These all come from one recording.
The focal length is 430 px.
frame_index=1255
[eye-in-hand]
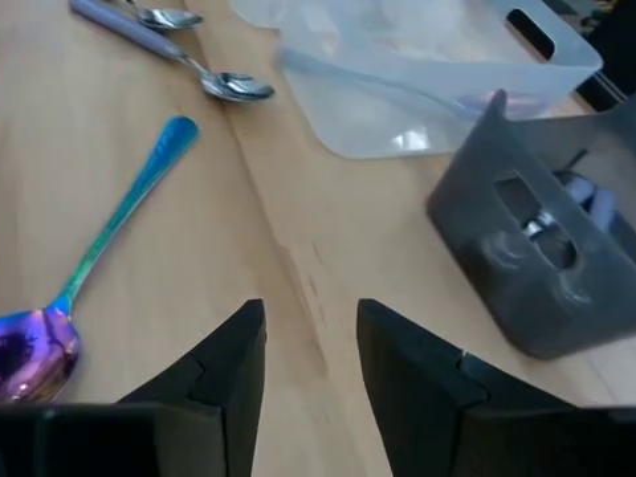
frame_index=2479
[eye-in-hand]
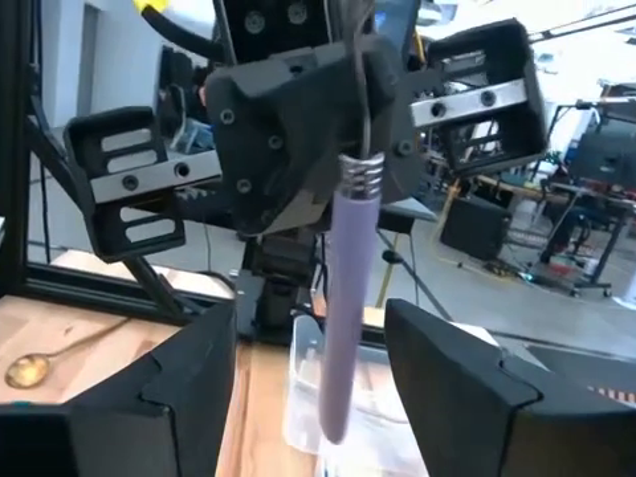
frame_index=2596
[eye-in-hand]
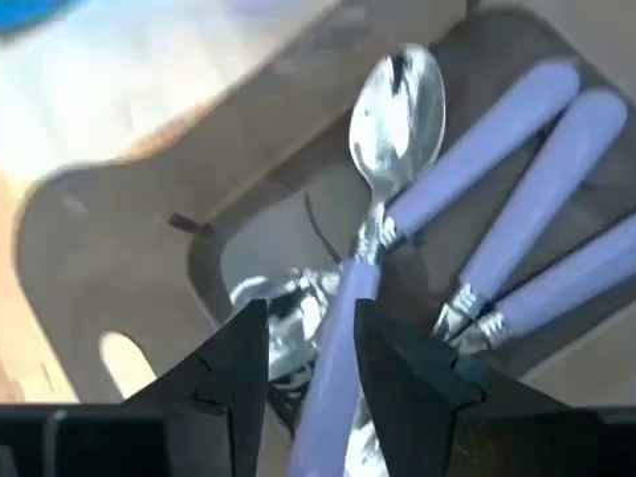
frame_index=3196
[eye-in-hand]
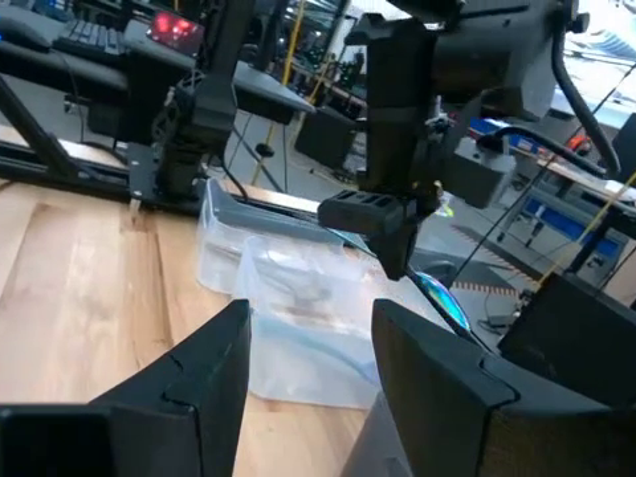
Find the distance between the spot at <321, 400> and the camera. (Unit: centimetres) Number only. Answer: 37.7
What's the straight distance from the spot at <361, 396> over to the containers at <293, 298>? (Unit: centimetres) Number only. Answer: 14.0
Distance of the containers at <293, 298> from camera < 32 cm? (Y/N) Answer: N
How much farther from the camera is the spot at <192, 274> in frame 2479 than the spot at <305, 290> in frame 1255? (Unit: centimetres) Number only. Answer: 47.7
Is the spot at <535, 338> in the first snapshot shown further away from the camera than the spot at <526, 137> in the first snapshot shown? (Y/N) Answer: N
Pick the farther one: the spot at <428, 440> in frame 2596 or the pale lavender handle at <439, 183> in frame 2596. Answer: pale lavender handle at <439, 183> in frame 2596
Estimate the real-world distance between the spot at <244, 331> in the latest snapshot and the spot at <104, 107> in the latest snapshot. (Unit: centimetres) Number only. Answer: 97.6
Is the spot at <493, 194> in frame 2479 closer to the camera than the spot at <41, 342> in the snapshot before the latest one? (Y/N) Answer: N
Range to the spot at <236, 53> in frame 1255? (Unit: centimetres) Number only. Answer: 32.0
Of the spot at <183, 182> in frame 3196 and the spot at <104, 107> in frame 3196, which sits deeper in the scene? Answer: spot at <104, 107> in frame 3196
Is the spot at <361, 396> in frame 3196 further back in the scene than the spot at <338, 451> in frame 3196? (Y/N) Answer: Y
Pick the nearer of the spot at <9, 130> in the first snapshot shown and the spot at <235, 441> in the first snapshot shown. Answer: spot at <235, 441> in the first snapshot shown
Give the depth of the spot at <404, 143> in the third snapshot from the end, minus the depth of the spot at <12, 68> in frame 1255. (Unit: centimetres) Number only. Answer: -9.0
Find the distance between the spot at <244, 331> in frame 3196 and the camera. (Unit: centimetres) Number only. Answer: 8.8
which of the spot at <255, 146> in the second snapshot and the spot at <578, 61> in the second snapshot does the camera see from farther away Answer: spot at <578, 61> in the second snapshot
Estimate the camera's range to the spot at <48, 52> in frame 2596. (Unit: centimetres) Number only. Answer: 20.9
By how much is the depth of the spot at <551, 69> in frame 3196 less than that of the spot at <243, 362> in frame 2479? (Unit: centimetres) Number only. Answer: 22.4
